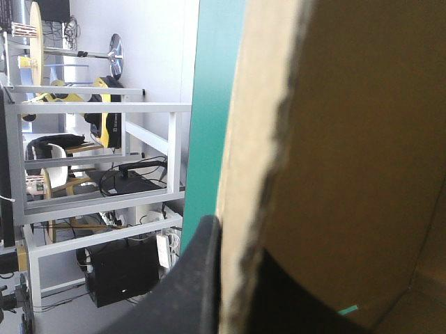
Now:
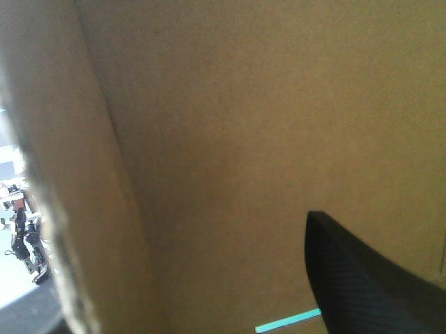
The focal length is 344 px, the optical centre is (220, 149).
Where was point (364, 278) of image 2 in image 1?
on the gripper
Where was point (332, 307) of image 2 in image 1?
on the gripper
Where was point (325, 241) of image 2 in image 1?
on the gripper
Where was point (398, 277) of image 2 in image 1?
on the gripper
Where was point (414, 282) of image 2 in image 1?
on the gripper
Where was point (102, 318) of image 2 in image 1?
on the gripper
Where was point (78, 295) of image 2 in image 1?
on the gripper
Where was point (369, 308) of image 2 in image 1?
on the gripper
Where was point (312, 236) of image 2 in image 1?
on the gripper
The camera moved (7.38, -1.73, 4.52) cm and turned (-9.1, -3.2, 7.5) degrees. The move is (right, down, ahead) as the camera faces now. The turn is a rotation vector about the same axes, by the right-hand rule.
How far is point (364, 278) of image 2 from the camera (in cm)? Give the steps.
Same point in image 1: it moves with the camera, so can't triangulate
Depth ~ 7.8 cm
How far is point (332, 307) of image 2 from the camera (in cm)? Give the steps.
Same point in image 1: it moves with the camera, so can't triangulate
Depth ~ 9.8 cm
